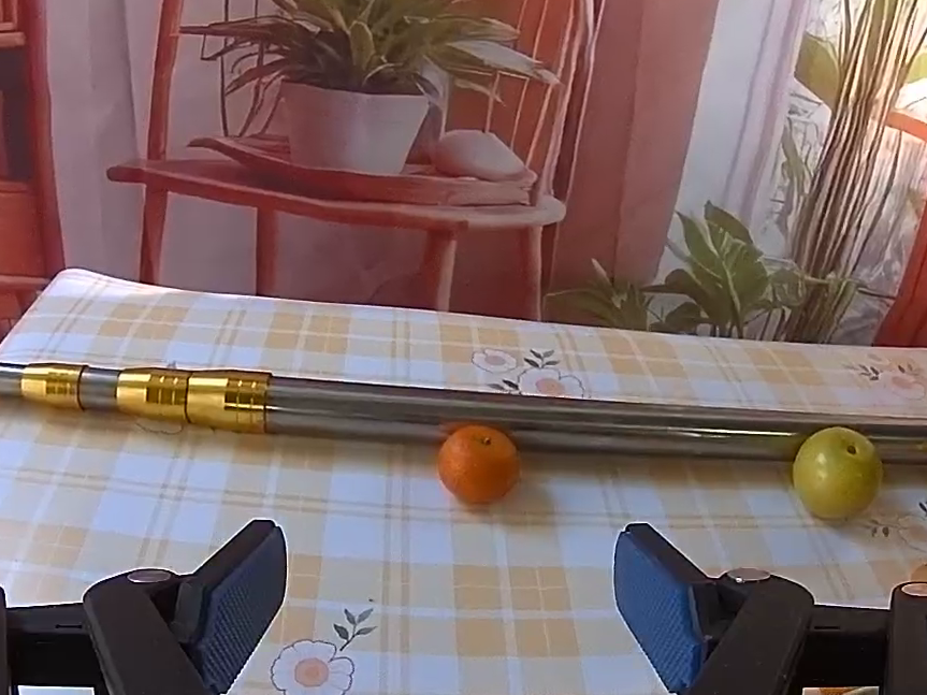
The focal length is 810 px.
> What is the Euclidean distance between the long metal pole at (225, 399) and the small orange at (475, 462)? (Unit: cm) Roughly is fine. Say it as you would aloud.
Thirteen centimetres.
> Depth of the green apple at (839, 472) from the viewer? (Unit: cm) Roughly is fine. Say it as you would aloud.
Thirty-seven centimetres.
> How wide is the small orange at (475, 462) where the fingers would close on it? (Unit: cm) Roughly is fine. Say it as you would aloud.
Four centimetres.
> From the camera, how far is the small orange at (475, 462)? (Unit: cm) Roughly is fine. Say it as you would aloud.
Thirty-six centimetres.
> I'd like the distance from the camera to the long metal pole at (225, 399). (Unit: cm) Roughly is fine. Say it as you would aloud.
Thirty-eight centimetres.
